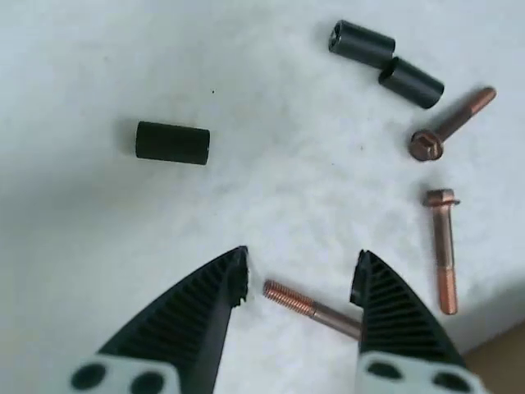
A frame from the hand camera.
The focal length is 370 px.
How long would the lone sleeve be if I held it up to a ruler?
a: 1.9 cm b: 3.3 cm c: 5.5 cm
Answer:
b
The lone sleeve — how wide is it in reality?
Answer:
1.7 cm
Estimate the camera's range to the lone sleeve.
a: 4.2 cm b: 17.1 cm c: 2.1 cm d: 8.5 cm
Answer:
b
